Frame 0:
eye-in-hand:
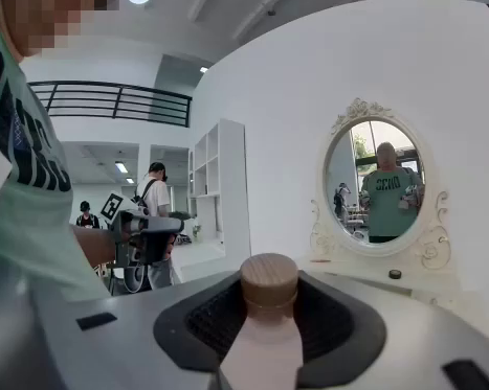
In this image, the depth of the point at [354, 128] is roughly 62.0 centimeters.
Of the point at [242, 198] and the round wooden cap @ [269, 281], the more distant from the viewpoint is the point at [242, 198].
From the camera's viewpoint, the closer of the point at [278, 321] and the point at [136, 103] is the point at [278, 321].
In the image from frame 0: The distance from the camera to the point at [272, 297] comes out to 8.2 centimeters.
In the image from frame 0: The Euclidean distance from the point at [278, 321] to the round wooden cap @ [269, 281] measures 4.1 centimeters.
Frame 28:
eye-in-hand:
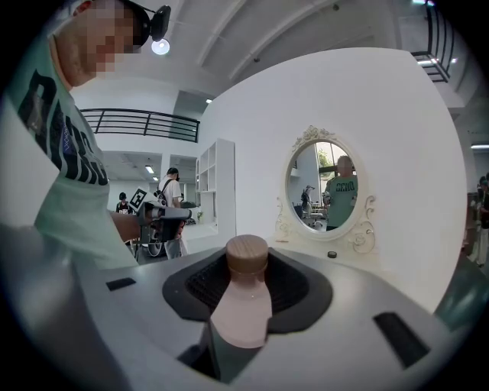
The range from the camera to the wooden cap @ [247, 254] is 8.8 centimeters.
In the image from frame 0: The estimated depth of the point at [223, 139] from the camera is 133.5 centimeters.
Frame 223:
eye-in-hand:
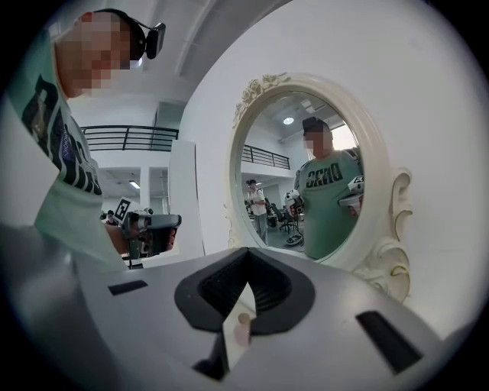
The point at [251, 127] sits 44.9 centimeters from the camera.
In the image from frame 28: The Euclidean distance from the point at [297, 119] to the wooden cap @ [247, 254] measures 94.8 centimeters.
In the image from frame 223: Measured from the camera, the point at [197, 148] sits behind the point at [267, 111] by 74.7 centimeters.
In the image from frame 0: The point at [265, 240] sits 120.7 centimeters from the camera.
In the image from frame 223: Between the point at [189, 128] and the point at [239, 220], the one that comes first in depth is the point at [239, 220].
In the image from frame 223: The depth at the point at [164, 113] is 323.2 centimeters.
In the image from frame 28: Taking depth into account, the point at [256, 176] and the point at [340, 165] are 72.0 centimeters apart.
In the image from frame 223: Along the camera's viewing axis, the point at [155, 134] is 287.5 centimeters out.
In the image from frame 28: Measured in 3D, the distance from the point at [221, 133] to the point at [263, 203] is 150.5 centimeters.
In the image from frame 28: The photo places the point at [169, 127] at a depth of 294.6 centimeters.
